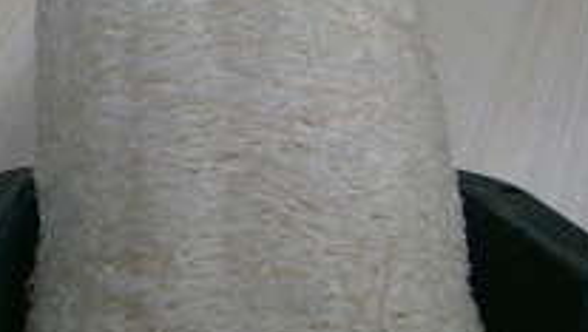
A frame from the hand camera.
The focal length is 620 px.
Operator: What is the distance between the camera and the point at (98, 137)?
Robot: 0.060 metres
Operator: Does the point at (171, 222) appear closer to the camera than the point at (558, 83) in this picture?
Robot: yes
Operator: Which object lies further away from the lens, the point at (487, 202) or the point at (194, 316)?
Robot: the point at (487, 202)
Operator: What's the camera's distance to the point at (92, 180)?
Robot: 0.059 metres
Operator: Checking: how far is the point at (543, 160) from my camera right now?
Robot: 0.145 metres
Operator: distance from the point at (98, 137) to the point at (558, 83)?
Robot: 0.124 metres
